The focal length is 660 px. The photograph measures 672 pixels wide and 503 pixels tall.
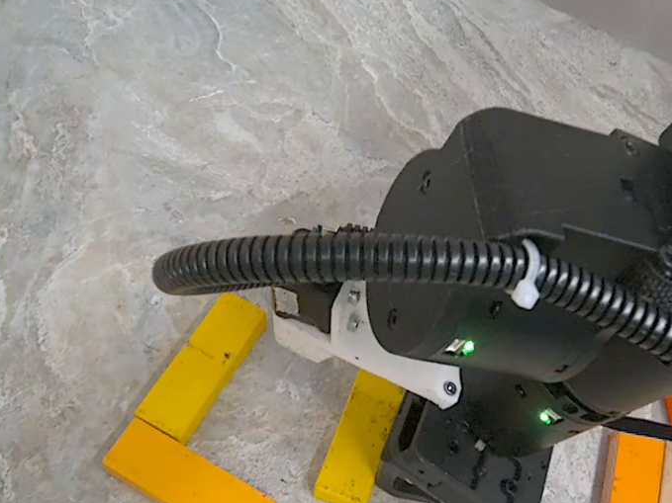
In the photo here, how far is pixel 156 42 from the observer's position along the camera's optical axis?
21.69 inches

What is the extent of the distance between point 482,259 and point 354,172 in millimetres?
349

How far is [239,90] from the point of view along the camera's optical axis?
52.7cm

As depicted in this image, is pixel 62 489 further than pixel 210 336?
No

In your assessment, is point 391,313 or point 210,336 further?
point 210,336

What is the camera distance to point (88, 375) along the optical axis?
1.263ft

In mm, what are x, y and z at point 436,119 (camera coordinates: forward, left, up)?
(528, -80, 92)

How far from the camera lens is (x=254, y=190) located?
0.473m

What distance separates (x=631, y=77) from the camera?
0.581m

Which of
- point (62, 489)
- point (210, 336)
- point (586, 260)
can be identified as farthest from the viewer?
point (210, 336)

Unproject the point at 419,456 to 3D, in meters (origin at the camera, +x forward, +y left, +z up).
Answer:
(0.260, -0.034, -0.079)

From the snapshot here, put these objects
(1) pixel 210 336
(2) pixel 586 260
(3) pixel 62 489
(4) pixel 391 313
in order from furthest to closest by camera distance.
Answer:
(1) pixel 210 336
(3) pixel 62 489
(4) pixel 391 313
(2) pixel 586 260

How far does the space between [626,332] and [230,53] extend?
18.00 inches

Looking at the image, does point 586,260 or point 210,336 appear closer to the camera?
point 586,260

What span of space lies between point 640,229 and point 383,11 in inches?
18.75

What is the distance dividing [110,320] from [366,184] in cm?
19.2

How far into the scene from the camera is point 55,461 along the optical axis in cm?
35.5

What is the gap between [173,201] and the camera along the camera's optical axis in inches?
18.17

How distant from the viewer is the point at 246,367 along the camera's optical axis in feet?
1.294

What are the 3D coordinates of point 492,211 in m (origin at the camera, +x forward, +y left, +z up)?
(0.154, -0.037, 0.008)

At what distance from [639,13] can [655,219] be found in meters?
0.577

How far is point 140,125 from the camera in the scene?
19.64 inches

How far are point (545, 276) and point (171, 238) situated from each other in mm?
336
